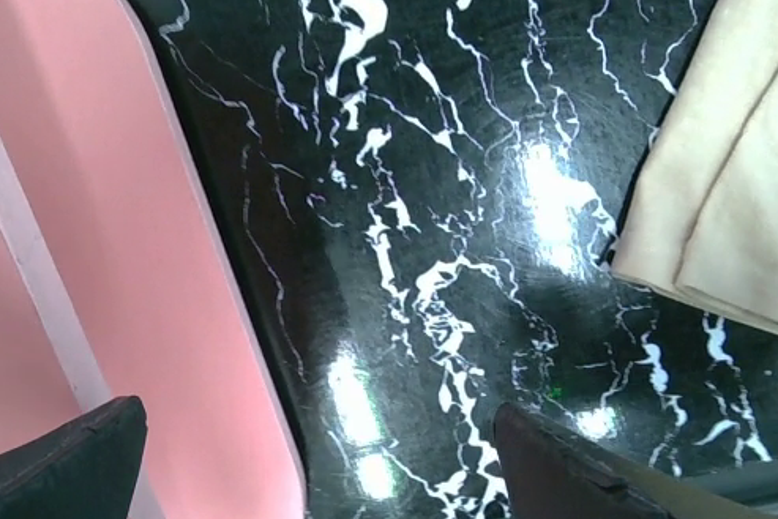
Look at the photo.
Question: The tan cloth at x=726, y=232 — how far ahead of the fingertips along the approach axis? Reply in plain English.
Answer: 15.5 cm ahead.

Question: teleop check: sideways distance from claw to the tan cloth at x=726, y=232? Reply in plain English.
Answer: About 19.8 cm to the right.

